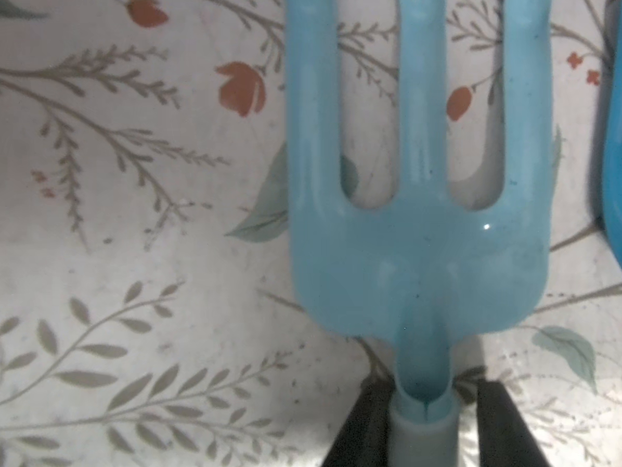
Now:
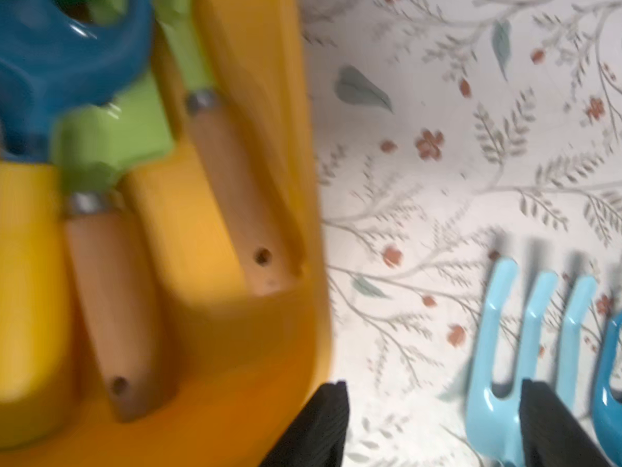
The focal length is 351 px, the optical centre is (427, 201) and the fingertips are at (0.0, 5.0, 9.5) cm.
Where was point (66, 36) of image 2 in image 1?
out of view
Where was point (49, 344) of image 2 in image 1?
out of view
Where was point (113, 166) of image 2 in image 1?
out of view
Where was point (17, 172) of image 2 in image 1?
out of view
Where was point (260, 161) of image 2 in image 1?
out of view
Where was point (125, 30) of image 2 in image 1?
out of view
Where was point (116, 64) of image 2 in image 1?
out of view
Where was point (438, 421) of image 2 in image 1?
[251, 284]
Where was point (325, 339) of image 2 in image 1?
out of view
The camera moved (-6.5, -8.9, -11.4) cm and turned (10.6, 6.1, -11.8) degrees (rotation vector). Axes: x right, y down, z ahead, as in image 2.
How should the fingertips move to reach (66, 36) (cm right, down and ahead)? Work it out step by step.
Same point in image 1: out of view, so can't triangulate
Depth ≈ 13.9 cm
Right of the camera ≈ -14.4 cm
Down from the camera ≈ -6.1 cm
From the fingertips = (right, down, depth) - fingertips = (-14.4, -6.1, 13.9) - (0.0, 5.0, 9.5) = (-14.4, -11.1, 4.4) cm
Between the fingers? no
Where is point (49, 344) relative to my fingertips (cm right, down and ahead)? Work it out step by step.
Same point in image 1: out of view, so can't triangulate
Depth ≈ 13.6 cm
Right of the camera ≈ -14.7 cm
Down from the camera ≈ 5.2 cm
From the fingertips = (right, down, depth) - fingertips = (-14.7, 5.2, 13.6) - (0.0, 5.0, 9.5) = (-14.7, 0.2, 4.1) cm
Between the fingers? no
